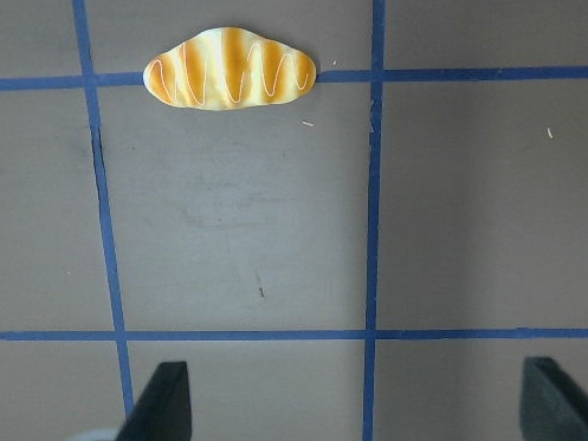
(1) How much distance separates the camera from the spot at pixel x=328, y=118?
Solution: 0.465 m.
(2) how far away is the spot at pixel x=532, y=5 from the camera in this shot
Solution: 0.430 m.
(3) Guess how far the spot at pixel x=159, y=252 is from the lens.
Solution: 0.508 m.
(4) Compute the depth of the spot at pixel x=296, y=66 in camera coordinates.
Solution: 0.432 m.
(5) distance from camera to the spot at pixel x=570, y=329?
Solution: 0.507 m.
(6) What's the distance from my viewpoint to the spot at pixel x=393, y=436?
Solution: 0.551 m.
(7) Depth estimate for the spot at pixel x=34, y=355, please.
Solution: 0.546 m.
